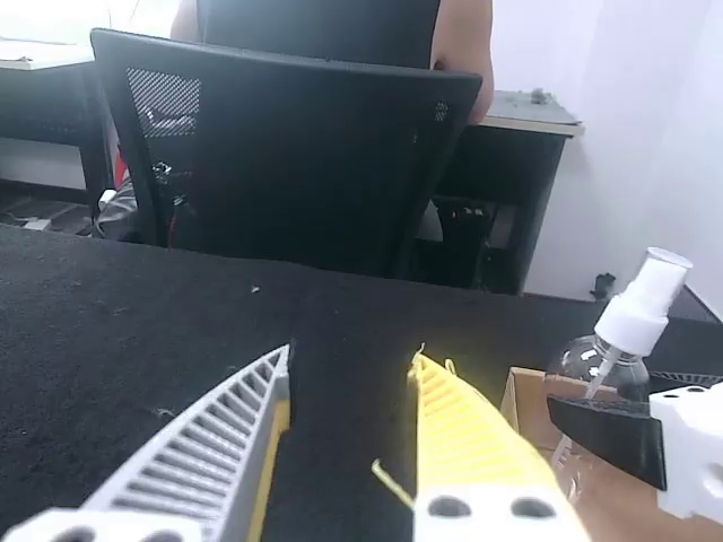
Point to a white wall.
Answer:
(656,137)

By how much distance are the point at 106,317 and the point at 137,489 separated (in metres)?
0.328

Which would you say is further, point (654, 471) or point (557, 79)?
point (557, 79)

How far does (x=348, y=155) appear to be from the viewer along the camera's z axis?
0.652 metres

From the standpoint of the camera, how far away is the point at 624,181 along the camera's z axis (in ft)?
5.067

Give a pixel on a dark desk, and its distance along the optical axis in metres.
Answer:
(521, 146), 1.484 metres

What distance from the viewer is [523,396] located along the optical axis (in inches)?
10.74

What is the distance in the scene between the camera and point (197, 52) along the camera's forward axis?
556 mm

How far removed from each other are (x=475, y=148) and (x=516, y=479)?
148.4 cm

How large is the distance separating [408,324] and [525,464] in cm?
31.7

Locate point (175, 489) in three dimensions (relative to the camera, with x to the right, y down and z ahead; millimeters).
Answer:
(-27, 35, 81)

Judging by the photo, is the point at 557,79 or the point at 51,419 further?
the point at 557,79

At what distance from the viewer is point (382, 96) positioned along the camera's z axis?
600 millimetres

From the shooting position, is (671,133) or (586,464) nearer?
(586,464)

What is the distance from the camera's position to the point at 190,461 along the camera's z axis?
0.087 m

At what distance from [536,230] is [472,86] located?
3.612 ft

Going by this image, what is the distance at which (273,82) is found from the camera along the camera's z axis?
0.579 metres

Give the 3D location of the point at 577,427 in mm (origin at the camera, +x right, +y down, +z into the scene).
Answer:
(96, 68, 215)

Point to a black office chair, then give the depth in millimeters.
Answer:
(294, 171), 664 millimeters

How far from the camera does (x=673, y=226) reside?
135.6 centimetres
